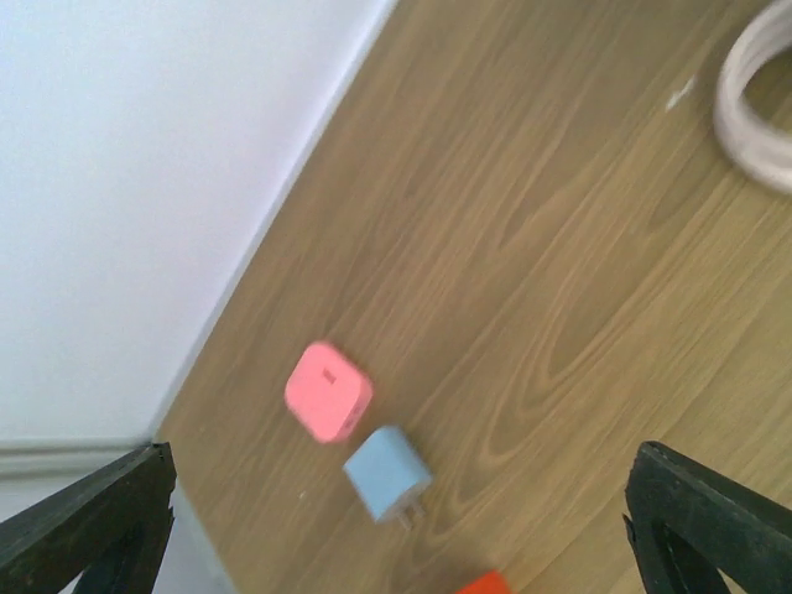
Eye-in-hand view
<question>how much distance between gripper fingers and the pink adapter at pixel (328, 391)
Answer in centimetres. Reply in plain English.</question>
<answer>Estimated at 26.3 cm.</answer>
<question>How far in front of the end effector tip, along its axis, is the blue plug at pixel (386, 474) in centimetres? Reply in plain English.</question>
<answer>15.2 cm or so.</answer>
<question>What's the horizontal offset of the blue plug at pixel (386, 474) from the tool tip in this view in centimetres? Reply in plain English.</question>
<answer>Maybe 0.5 cm to the left.</answer>
